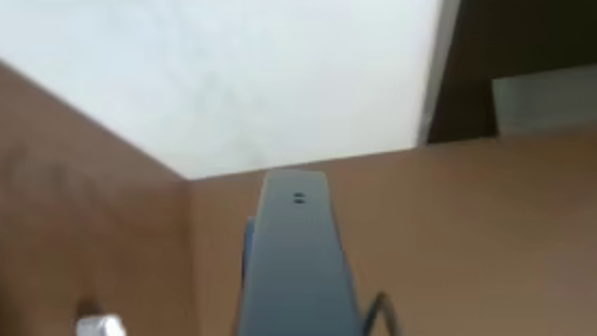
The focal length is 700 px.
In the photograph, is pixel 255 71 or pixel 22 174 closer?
pixel 22 174

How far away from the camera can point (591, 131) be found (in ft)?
3.300

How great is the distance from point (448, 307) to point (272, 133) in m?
0.364

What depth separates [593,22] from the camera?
85.7 cm

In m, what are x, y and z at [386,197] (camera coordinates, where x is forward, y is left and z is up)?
(1.032, -0.128, -0.046)

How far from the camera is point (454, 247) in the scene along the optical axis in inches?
39.43

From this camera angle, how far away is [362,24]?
0.572m

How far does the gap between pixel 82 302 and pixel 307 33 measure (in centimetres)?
32.5

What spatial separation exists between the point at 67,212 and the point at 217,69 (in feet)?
0.634

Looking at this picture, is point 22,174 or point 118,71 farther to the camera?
point 118,71

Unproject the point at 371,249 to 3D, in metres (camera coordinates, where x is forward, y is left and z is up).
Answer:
(1.020, -0.106, -0.120)

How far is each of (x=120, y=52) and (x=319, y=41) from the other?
0.541ft

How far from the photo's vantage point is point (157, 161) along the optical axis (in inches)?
36.94

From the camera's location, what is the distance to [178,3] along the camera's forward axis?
0.503 m

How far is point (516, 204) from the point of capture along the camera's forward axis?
3.281ft

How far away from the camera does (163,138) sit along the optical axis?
0.838 metres

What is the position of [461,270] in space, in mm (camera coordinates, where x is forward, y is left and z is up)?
(993, -232, -148)

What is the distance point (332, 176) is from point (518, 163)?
26.9cm

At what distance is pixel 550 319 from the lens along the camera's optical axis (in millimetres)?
962

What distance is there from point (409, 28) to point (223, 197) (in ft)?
1.777
